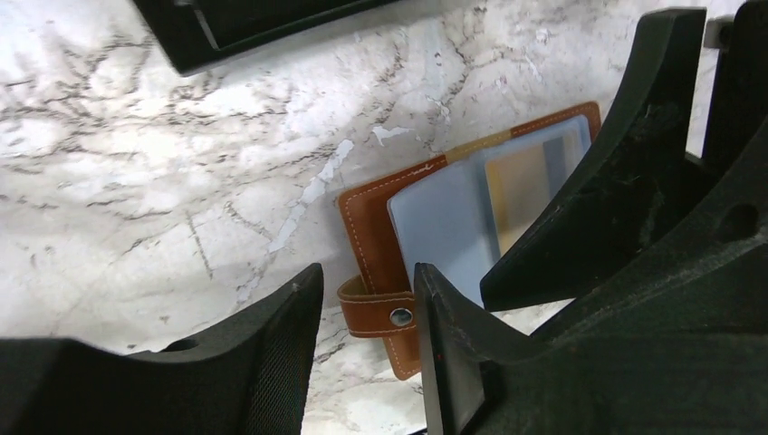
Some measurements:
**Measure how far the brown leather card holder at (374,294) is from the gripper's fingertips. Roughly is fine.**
3 cm

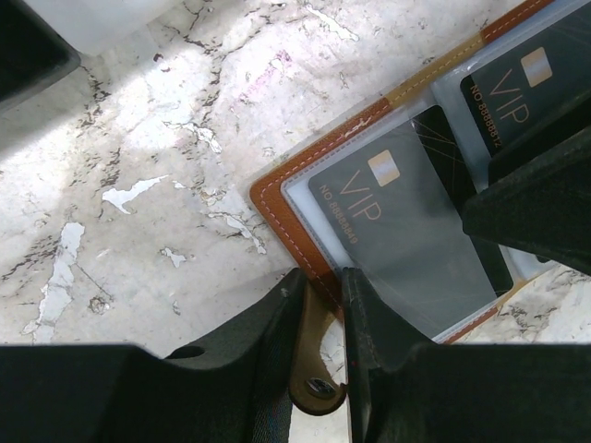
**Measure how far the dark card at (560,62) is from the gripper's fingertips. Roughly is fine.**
12 cm

